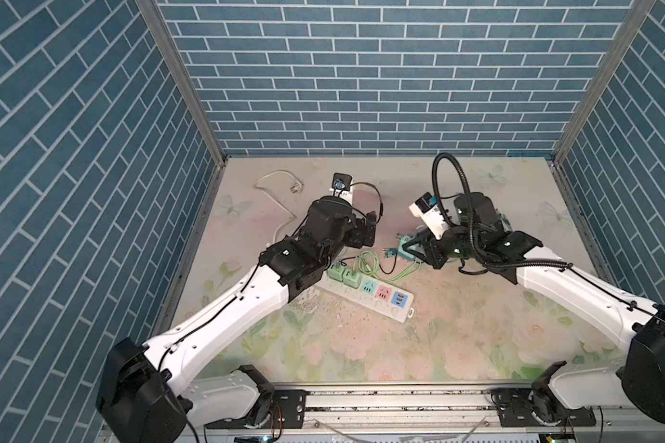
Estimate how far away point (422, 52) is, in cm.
98.2
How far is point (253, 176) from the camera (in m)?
1.186
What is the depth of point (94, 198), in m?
0.708
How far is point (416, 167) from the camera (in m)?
1.220
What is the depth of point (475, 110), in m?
1.137
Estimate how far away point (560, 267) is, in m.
0.543
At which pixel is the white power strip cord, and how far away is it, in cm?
(299, 185), 113.7 cm
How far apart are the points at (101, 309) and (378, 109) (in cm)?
85.3
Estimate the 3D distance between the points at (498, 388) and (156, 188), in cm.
96.8
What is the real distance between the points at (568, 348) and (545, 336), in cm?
5.3
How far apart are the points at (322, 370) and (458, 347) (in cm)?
32.2
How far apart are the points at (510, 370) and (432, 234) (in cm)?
38.4
